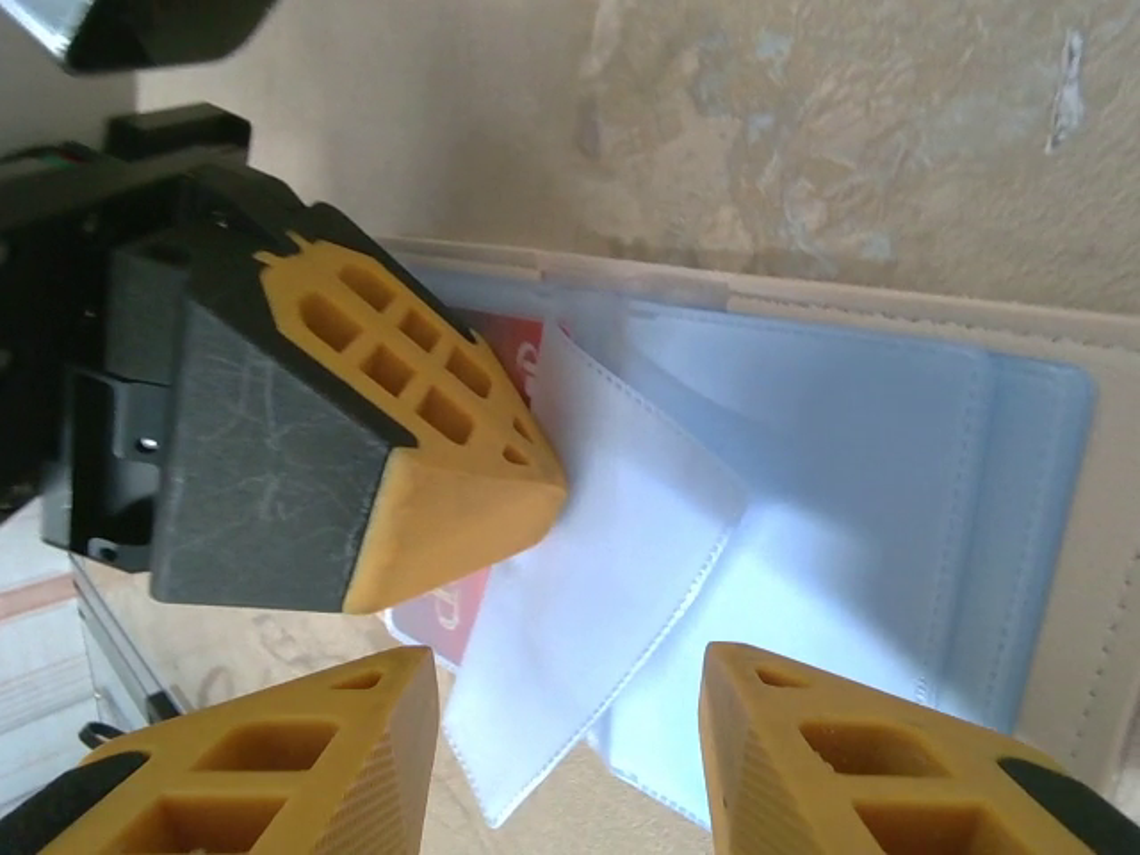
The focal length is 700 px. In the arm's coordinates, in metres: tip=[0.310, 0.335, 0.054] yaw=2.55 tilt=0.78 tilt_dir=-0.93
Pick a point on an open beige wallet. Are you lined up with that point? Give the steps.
Open beige wallet: at (1114, 624)
Where the gripper would land if it went straight down: (726, 581)
Gap right in the image ≈ 0.053 m
Gap up in the image ≈ 0.011 m, ignoring height (the point only appears below the landing spot because of the viewpoint)
Image right, in the arm's axes = (cos(yaw), sin(yaw)) = (cos(2.55), sin(2.55)) = (-0.830, 0.558)
Image up, in the arm's axes = (-sin(yaw), cos(yaw)) = (-0.558, -0.830)
Move = gap right * image right + gap up * image up = 0.053 * (-0.830, 0.558) + 0.011 * (-0.558, -0.830) = (-0.050, 0.020) m
Goal = tip + move = (0.310, 0.335) + (-0.050, 0.020) = (0.260, 0.355) m
Distance to move = sqrt((-0.050)^2 + 0.020^2) = 0.054 m
Lined up (within 0.02 m)? 0.054 >= 0.02, so no
